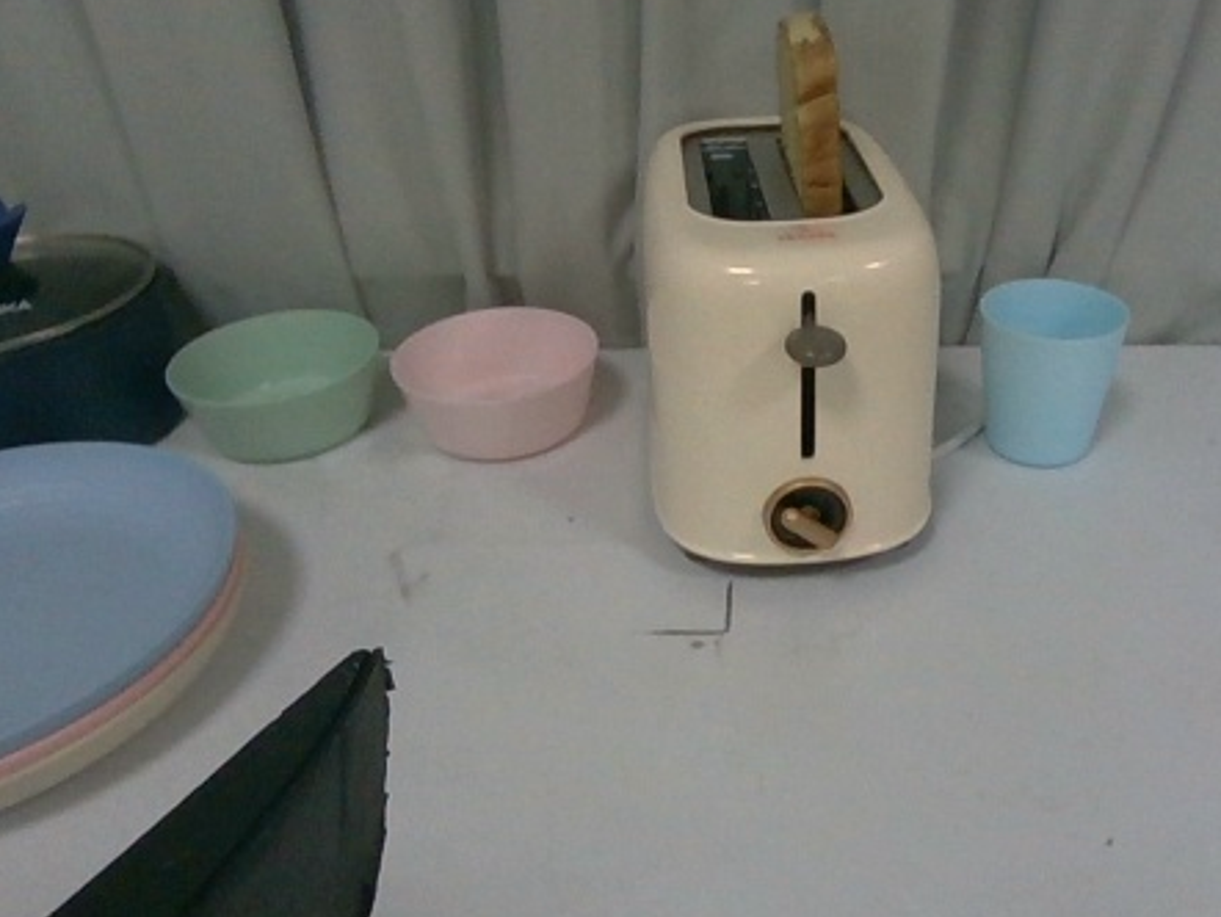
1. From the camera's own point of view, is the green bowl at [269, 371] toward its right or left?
left
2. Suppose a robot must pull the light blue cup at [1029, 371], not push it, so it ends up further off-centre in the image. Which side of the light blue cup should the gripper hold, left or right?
right
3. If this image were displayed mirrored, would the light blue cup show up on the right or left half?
left
